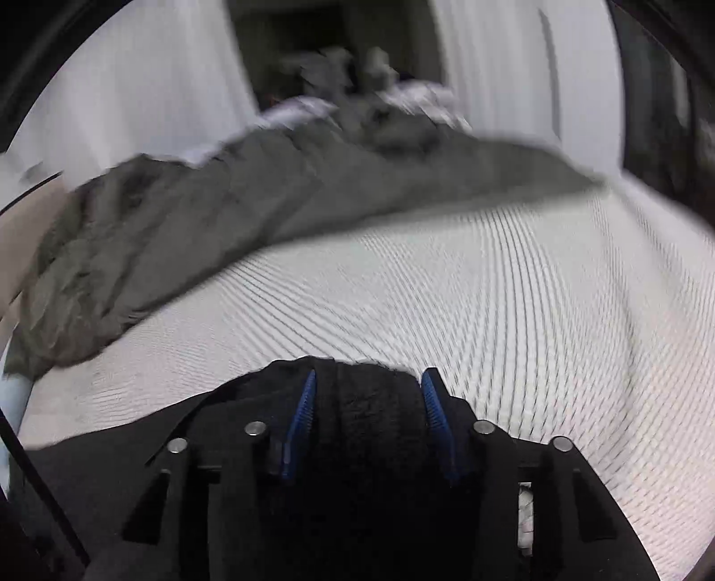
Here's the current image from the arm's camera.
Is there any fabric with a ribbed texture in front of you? Yes, there is.
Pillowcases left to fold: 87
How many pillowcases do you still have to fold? I still have 87 pillowcases to fold.
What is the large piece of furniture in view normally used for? It is a bed, normally used for sleeping or resting.
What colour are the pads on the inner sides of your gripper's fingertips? The pads on my fingertips are blue.
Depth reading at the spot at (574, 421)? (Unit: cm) 12.3
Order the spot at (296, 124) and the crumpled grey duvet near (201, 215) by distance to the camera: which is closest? crumpled grey duvet near (201, 215)
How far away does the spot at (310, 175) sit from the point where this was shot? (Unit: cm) 39.6
